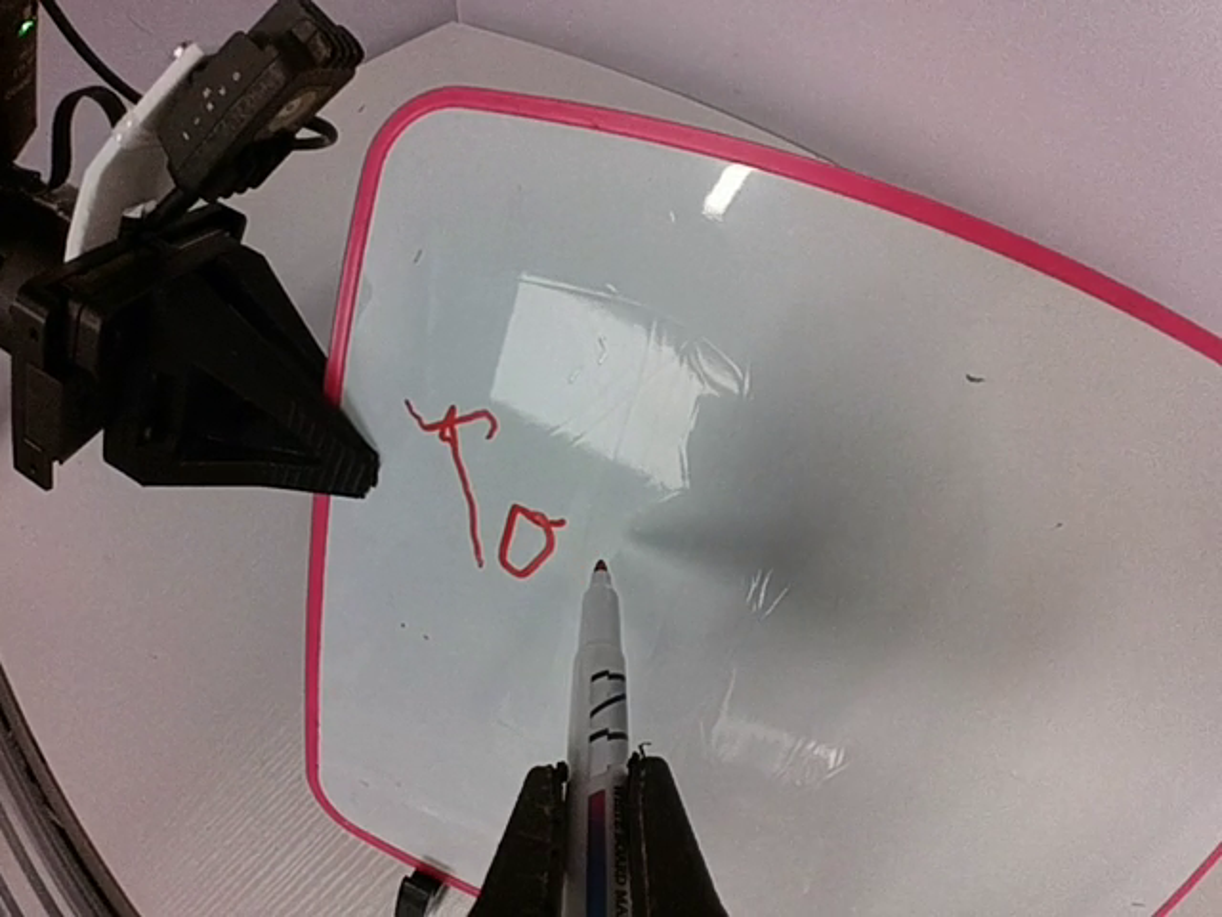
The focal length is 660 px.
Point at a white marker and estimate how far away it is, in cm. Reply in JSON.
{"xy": [596, 883], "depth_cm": 6.8}
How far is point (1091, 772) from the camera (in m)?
0.152
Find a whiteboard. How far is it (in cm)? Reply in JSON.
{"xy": [884, 459], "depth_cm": 15.7}
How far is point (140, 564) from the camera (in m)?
0.321
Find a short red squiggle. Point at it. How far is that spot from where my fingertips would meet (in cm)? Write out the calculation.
Where the fingertips would meet: at (593, 790), depth ≈ 9.3 cm
Short red squiggle: at (520, 511), depth ≈ 18.6 cm
Ahead = object depth − fingertip depth = 18.6 − 9.3 = 9.3 cm
Right of the fingertips ≈ -2.1 cm
Down from the fingertips ≈ -3.6 cm
Distance = √(ahead² + right² + down²) = √(9.3² + (-2.1)² + (-3.6)²) = 10.2 cm
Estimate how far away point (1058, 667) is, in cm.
15.1
